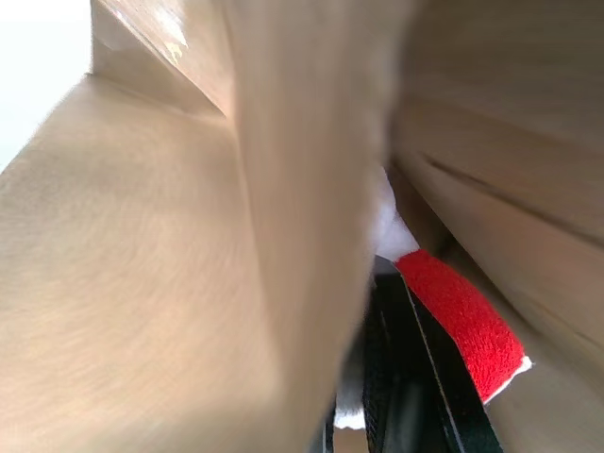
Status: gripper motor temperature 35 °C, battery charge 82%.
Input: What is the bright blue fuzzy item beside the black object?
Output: The fuzzy item beside the black object is red, not blue.
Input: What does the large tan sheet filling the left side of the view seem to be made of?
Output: Brown paper or thin cardboard
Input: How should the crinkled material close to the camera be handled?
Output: Gently, to avoid tearing it
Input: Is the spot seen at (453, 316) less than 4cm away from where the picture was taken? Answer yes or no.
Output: no
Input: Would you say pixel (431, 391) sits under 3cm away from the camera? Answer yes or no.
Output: no
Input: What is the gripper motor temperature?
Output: 35 °C
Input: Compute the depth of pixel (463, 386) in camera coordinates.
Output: 6.5cm
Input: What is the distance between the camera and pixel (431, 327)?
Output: 7.2cm
